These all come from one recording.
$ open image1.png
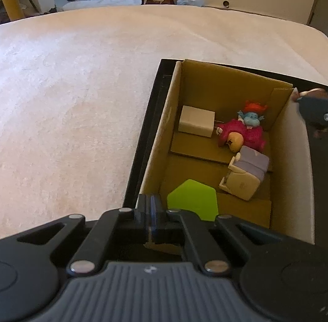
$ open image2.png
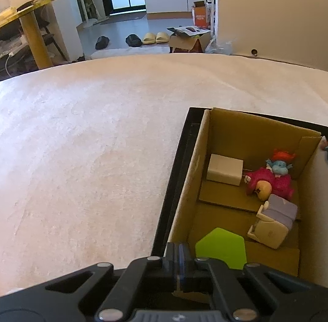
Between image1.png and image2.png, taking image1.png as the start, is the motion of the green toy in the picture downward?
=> Yes.
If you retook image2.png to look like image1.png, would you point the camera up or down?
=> Down.
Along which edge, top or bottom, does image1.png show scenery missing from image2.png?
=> Bottom.
